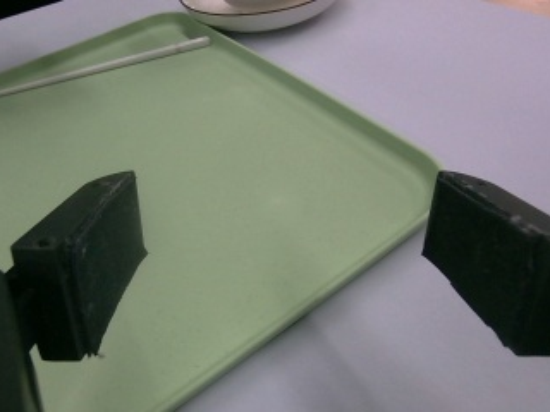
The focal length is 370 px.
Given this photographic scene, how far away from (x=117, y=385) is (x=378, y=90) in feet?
0.852

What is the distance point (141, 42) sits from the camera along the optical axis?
15.40 inches

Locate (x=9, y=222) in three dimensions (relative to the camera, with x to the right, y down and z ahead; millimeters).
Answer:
(-169, 10, 232)

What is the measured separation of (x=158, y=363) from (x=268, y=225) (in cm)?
8.8

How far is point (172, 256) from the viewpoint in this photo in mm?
200

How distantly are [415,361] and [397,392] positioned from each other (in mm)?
15

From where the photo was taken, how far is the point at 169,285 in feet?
0.619

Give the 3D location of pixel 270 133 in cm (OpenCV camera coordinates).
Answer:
(-0.3, -5.1, 26.2)

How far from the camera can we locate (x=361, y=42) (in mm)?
345

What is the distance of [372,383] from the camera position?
150mm

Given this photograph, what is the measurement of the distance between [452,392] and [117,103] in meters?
0.308

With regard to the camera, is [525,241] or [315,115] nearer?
[525,241]

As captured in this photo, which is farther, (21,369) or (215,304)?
(215,304)

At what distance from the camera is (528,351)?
78mm

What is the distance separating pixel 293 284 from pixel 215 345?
4.6cm

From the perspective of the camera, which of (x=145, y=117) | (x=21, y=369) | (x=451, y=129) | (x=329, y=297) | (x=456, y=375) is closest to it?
(x=21, y=369)

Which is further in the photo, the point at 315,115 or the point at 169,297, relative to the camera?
the point at 315,115

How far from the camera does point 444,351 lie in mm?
155

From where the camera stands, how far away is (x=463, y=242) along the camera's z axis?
9.1 centimetres

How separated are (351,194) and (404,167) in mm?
39

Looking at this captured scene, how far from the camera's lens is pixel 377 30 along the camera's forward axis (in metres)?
0.360

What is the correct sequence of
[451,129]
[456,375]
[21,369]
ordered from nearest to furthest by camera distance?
[21,369] → [456,375] → [451,129]

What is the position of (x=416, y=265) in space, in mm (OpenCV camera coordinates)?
(69, 29, 185)
